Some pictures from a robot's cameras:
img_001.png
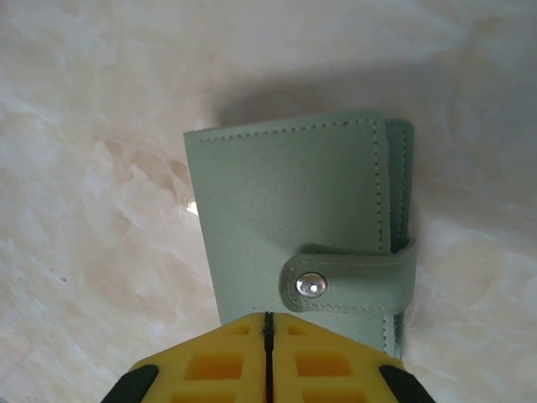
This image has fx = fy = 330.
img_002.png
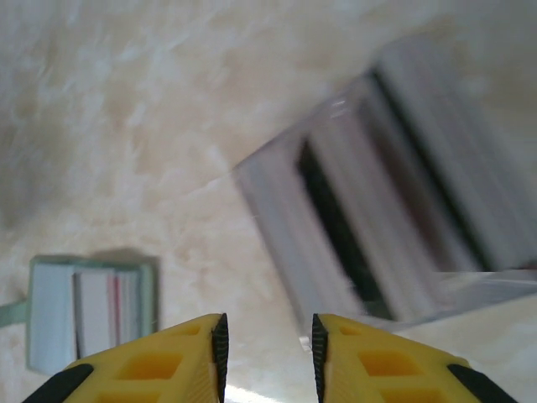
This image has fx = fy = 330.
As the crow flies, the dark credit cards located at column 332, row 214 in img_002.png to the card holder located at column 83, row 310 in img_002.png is 23.1cm.
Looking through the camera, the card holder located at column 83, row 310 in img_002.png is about 26.5cm away.
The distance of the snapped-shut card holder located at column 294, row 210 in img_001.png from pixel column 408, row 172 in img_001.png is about 4.1cm.
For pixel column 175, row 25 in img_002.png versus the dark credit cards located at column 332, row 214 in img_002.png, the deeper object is pixel column 175, row 25 in img_002.png.
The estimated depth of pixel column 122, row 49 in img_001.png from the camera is 13.8cm.
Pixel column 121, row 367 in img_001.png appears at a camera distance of 21.1cm.
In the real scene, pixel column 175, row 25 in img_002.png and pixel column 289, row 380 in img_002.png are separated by 27.2cm, point to point.
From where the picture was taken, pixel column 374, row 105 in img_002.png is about 13.2cm away.
